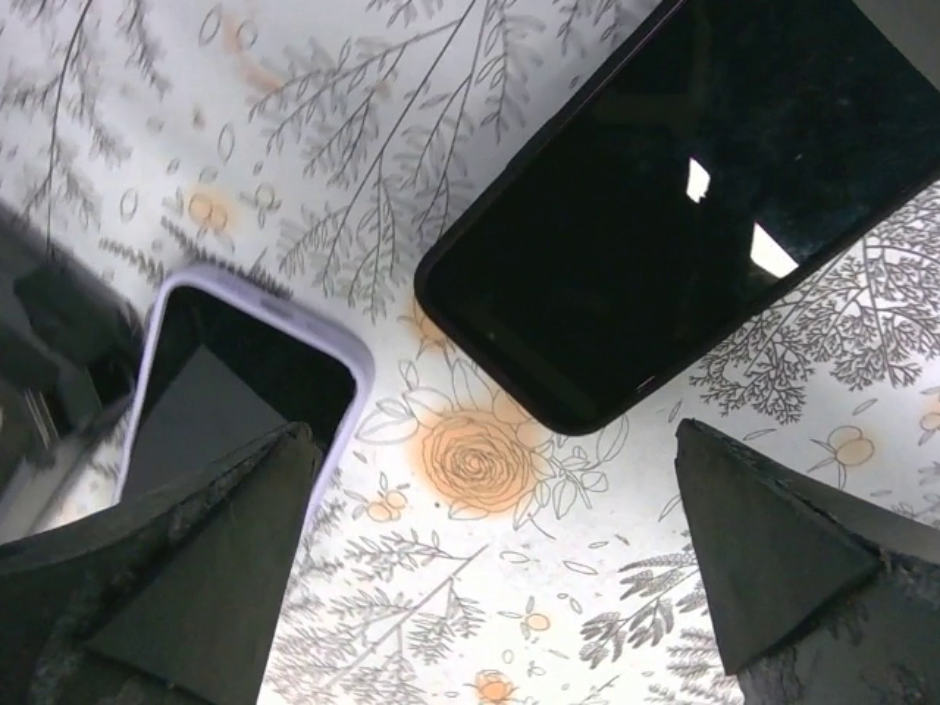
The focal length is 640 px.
To be in line with the phone case at x=8, y=312, the fingertips should slide 15.0 cm to the left.
Counting only the direction the gripper points, the phone case at x=8, y=312 is ahead of the jaw tips by 5.4 cm.
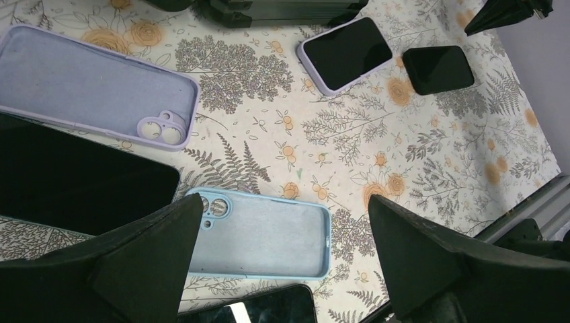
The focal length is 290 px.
To be in line with the light-blue case at x=264, y=235, the fingertips should slide 1.9 cm to the left.
Counting only the direction the gripper points, the light-blue case at x=264, y=235 is ahead of the jaw tips by 4.5 cm.
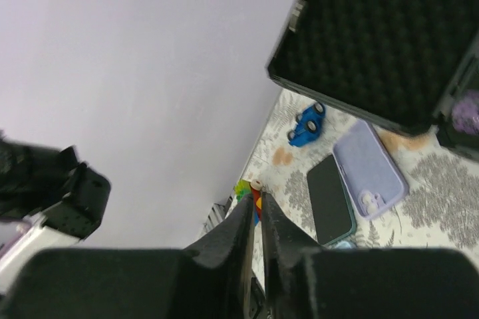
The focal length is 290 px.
To be in line with the blue toy car at x=306, y=133, the fingertips should slide 8.4 cm to the right.
Counting only the direction the gripper points, the blue toy car at x=306, y=133 is ahead of the jaw tips by 28.4 cm.
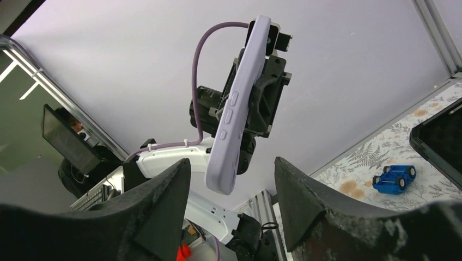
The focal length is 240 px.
To be in line with the case at x=435, y=138, the fingertips should slide 32.3 cm to the right.
Counting only the direction the gripper points, the case at x=435, y=138 is ahead of the jaw tips by 15.0 cm.
